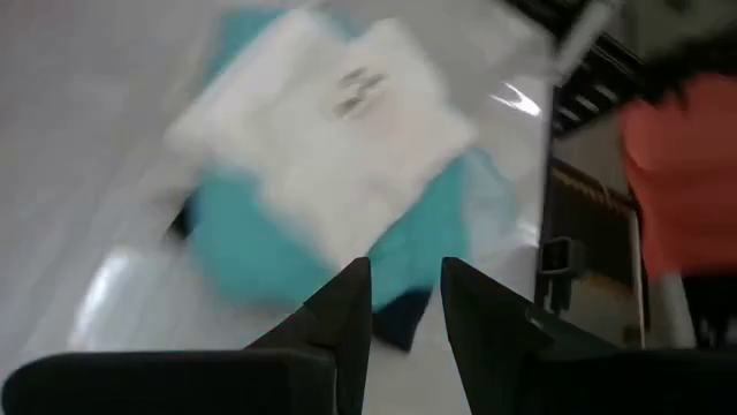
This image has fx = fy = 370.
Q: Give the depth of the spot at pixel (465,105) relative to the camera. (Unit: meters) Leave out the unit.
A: 0.536
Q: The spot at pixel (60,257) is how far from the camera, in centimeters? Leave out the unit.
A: 28.7
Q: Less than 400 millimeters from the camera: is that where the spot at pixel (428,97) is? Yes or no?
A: Yes.
